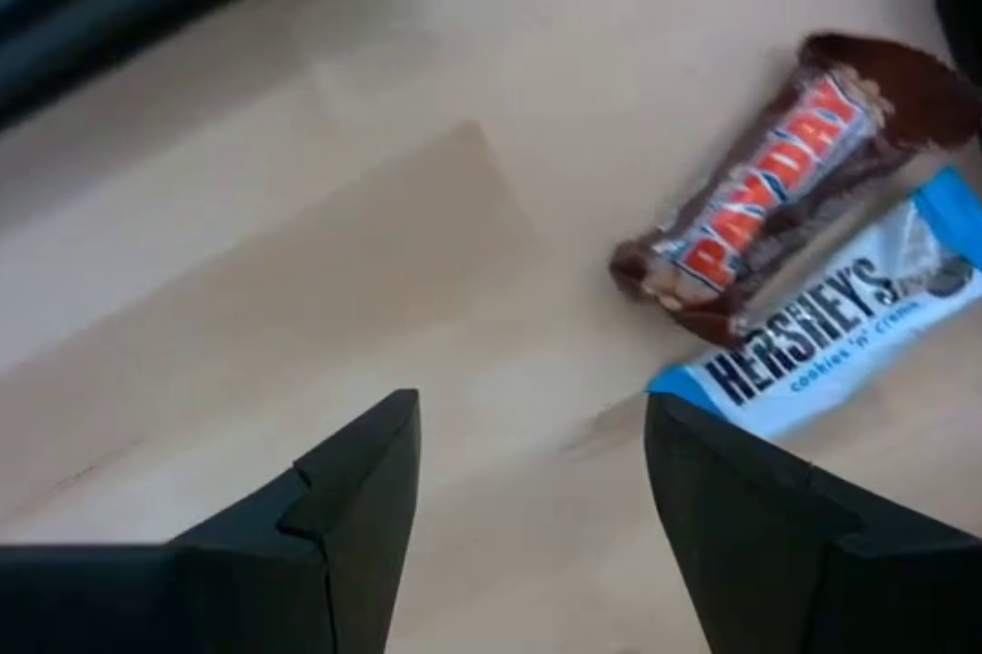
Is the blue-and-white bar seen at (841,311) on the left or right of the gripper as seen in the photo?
right

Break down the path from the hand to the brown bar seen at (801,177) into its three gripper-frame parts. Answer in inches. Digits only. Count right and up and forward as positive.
(2.5, 1.5, 1.9)

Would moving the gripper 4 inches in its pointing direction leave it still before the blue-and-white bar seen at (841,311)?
nope

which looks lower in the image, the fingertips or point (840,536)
point (840,536)

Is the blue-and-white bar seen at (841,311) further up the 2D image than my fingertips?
yep

